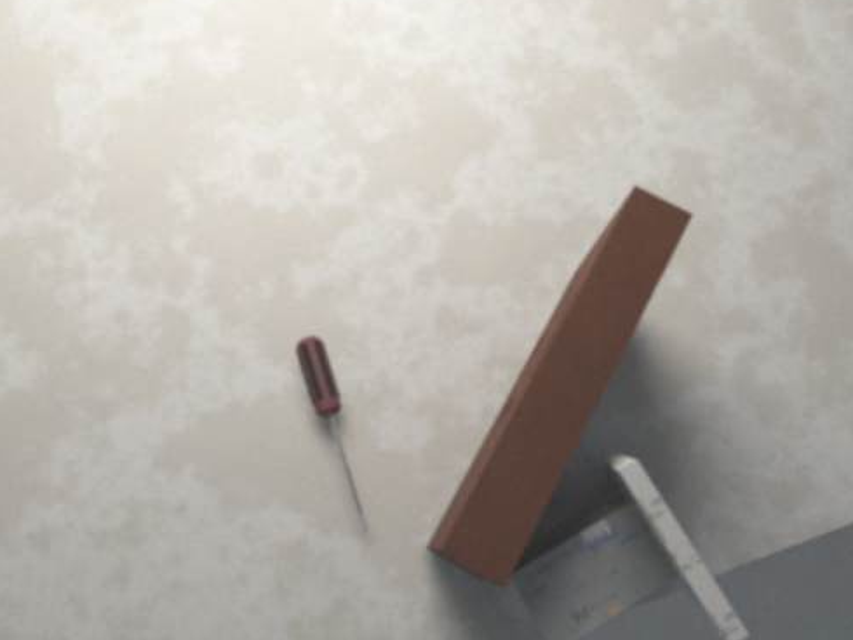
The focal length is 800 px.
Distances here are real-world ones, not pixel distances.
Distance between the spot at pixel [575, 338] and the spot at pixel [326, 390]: 183 mm
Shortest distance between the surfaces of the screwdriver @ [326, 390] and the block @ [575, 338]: 39 mm
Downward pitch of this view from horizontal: 74°
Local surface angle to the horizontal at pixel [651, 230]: 0°
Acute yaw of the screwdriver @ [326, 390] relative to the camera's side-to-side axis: 71°
